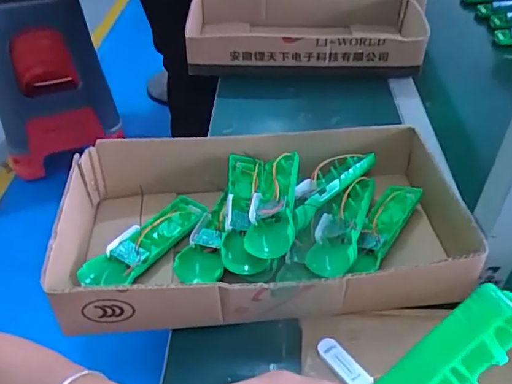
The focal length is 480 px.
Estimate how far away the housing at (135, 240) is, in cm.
53.3
